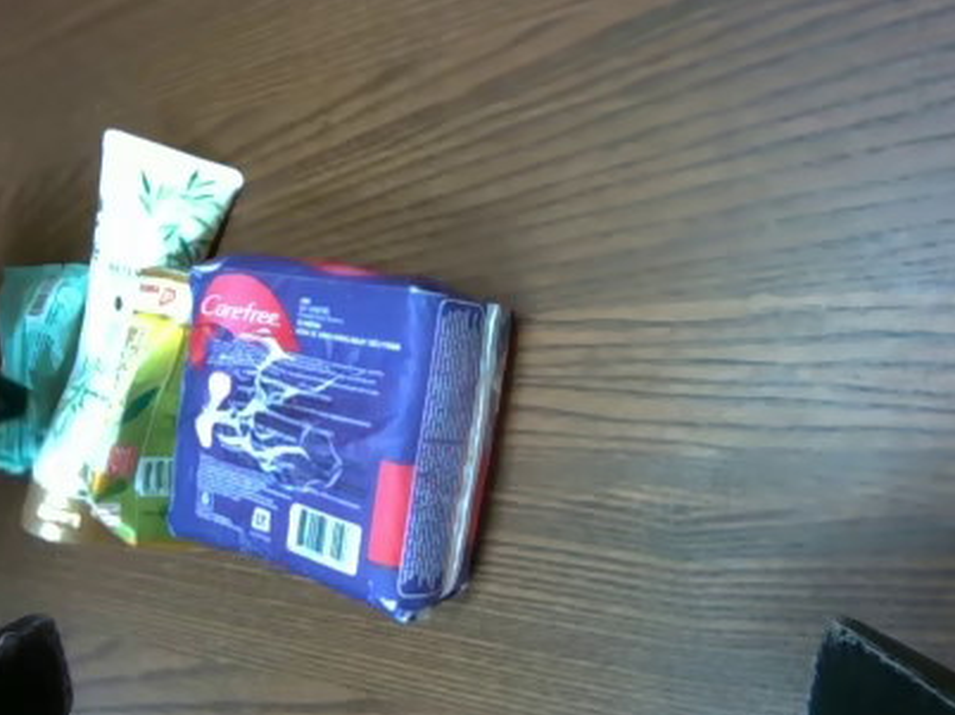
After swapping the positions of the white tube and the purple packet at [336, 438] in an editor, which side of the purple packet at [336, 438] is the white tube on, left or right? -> right
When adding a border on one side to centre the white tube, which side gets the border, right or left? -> left
